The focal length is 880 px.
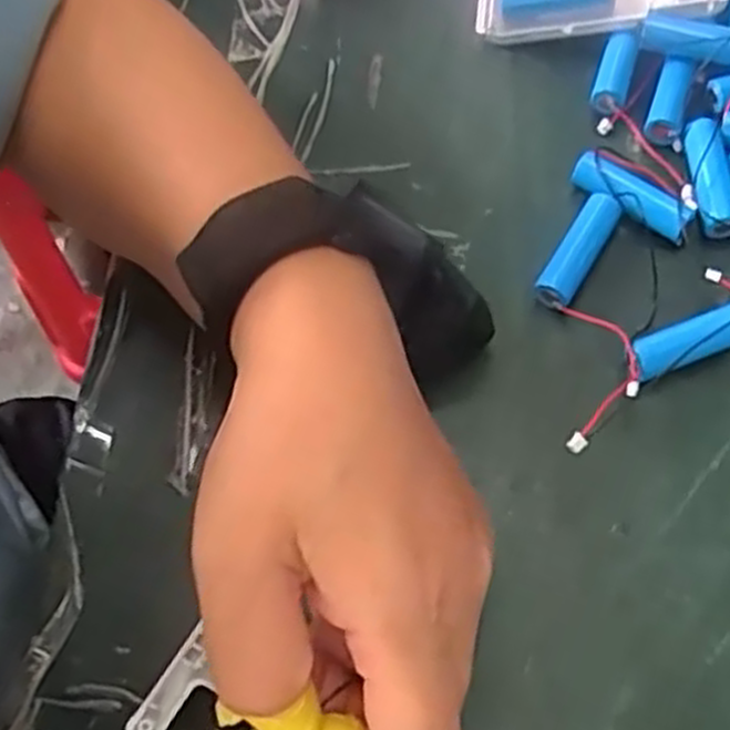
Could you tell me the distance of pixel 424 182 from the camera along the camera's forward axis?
0.356m

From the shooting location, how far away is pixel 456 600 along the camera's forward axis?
0.214 meters

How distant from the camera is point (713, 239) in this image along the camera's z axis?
0.328 m

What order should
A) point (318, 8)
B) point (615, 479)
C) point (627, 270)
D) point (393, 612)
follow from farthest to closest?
point (318, 8) > point (627, 270) > point (615, 479) > point (393, 612)

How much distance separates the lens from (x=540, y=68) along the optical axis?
37.9 cm

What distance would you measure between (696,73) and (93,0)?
23.8 cm

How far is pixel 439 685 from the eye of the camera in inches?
8.21

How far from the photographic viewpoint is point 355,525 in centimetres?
20.7

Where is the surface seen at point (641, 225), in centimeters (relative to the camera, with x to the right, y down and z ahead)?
(10.6, -5.4, 33.1)

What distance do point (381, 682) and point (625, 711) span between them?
0.093m

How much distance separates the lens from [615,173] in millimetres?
334

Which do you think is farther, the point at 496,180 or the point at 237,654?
the point at 496,180

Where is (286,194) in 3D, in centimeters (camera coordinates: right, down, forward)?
(-2.2, -4.8, 25.5)

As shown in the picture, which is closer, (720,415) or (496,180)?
(720,415)

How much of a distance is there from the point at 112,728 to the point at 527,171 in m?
0.249

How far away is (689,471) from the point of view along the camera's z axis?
0.941 feet

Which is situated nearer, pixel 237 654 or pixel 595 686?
pixel 237 654

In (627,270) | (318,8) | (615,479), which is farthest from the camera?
(318,8)

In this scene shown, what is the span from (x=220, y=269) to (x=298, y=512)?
7.9cm

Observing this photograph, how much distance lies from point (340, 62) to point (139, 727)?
278 millimetres

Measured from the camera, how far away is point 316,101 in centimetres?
38.6

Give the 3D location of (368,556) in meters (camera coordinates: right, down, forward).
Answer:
(0.001, 0.045, 0.206)

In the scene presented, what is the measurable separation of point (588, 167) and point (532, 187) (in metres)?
0.024
